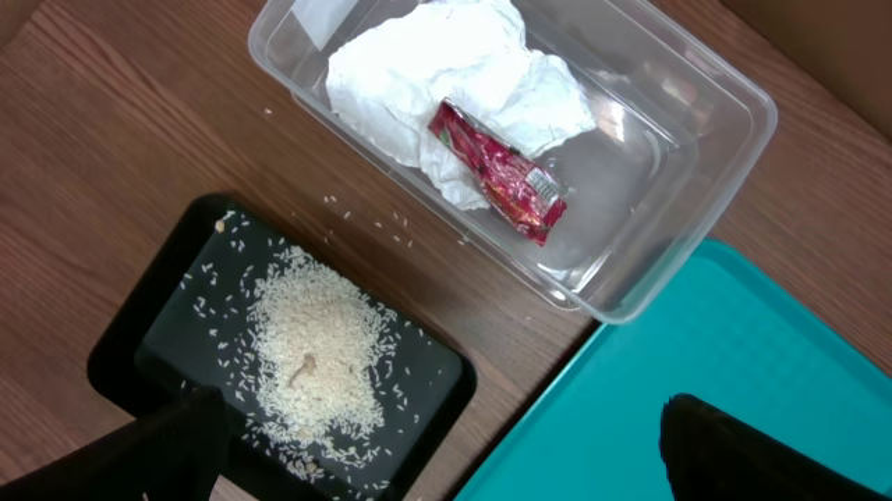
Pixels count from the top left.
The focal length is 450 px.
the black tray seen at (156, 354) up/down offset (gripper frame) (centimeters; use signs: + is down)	18.0
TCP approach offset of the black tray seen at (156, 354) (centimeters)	24.2
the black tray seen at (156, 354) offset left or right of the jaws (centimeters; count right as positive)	-25.6
